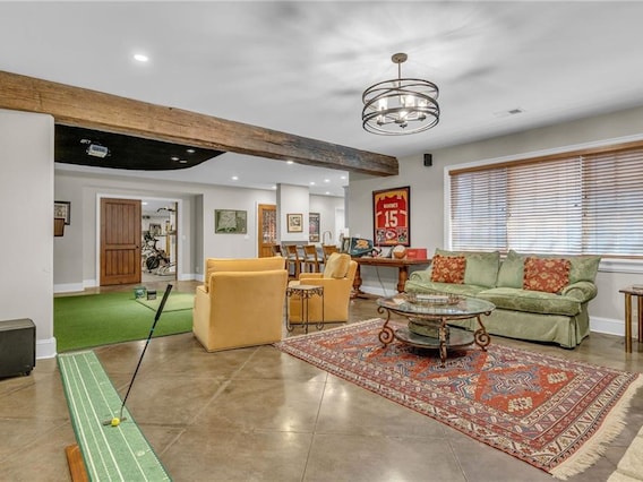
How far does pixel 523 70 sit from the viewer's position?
3.18 metres

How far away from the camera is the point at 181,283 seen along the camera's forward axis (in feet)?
30.0

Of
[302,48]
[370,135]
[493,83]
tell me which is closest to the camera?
[302,48]

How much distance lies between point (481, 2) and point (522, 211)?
3534 millimetres

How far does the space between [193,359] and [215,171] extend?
5.02 m

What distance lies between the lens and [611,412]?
228 cm

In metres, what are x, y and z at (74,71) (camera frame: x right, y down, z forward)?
(-2.12, -1.45, 3.18)

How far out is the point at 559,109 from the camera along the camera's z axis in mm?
4115

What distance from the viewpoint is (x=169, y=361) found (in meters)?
3.33

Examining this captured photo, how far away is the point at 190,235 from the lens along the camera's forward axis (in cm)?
986

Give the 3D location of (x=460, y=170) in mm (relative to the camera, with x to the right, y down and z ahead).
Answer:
(2168, -1106, 5727)

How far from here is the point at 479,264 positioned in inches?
192

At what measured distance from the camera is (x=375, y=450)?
192 centimetres

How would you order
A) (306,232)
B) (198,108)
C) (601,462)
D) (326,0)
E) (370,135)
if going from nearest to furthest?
(601,462), (326,0), (198,108), (370,135), (306,232)

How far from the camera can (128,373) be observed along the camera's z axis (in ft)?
9.95

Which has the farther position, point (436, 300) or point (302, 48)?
point (436, 300)

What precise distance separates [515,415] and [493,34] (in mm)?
2561

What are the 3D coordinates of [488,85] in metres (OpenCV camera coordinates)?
(1.58, -1.47, 3.47)

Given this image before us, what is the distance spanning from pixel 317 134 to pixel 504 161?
2674mm

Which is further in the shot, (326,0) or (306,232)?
(306,232)

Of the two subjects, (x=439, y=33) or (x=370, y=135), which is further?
(x=370, y=135)

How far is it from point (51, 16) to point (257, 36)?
1309 mm

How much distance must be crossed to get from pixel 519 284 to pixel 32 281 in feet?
16.9
